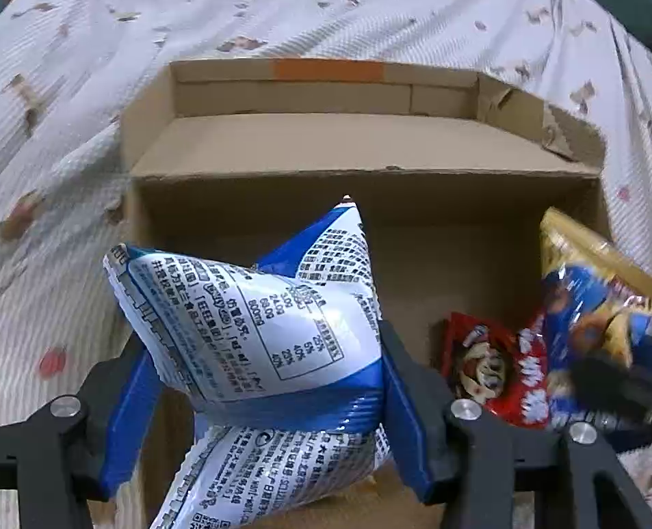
The straight-line distance between the surface at (395, 63) and the surface at (269, 28) is 0.260 m.
The image puts the surface at (269, 28) at a depth of 0.510 m.
The surface at (314, 31) and the surface at (408, 145) sit about 0.348 m from each other.
Of the surface at (108, 411) and the surface at (314, 31), the one in front from the camera's view is the surface at (108, 411).
From the viewpoint of this photo, the surface at (408, 145) is 0.240 m away.
Along the camera's viewing axis, the surface at (559, 298) is 0.154 m out.
The camera depth at the surface at (98, 121) is 0.341 m.
